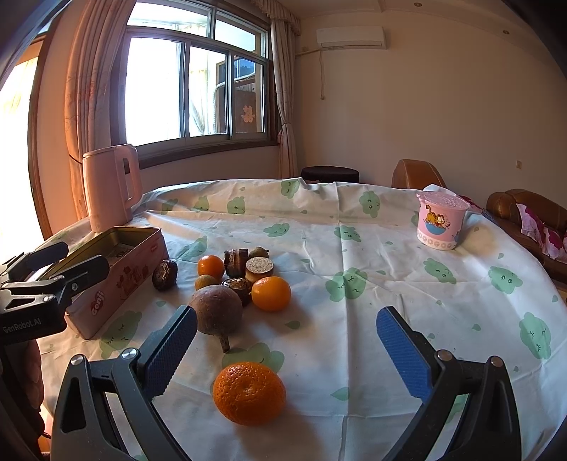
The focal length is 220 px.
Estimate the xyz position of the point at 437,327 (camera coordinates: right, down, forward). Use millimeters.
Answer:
(156, 86, 172)

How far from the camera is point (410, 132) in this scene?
6.038 ft

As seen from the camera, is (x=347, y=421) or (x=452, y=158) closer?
(x=347, y=421)

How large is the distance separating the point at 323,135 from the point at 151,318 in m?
2.607

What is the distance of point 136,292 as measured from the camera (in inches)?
9.12

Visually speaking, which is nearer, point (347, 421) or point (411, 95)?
point (347, 421)

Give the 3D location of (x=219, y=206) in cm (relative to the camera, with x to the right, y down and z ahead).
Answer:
(-15.0, -8.6, 47.4)

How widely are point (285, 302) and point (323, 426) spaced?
12.1 centimetres

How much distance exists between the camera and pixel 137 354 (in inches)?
2.33

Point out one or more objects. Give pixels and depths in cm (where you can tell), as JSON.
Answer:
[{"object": "smaller orange", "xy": [271, 293], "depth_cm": 20.3}, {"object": "stem", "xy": [224, 343], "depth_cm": 16.7}, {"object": "pink cartoon cup", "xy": [441, 225], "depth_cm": 29.5}, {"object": "greenish-brown fruit", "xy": [206, 283]}, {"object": "large orange", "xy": [249, 393], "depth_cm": 10.5}]

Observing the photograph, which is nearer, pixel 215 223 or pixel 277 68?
pixel 215 223

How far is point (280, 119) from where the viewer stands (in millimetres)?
2166

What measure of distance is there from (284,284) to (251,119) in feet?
7.556

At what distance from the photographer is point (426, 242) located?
0.330m

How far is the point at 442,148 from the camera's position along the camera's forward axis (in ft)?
5.677

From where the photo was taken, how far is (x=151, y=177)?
116.3 centimetres

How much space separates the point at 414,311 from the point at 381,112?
8.060ft

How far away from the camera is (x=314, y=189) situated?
1.506ft
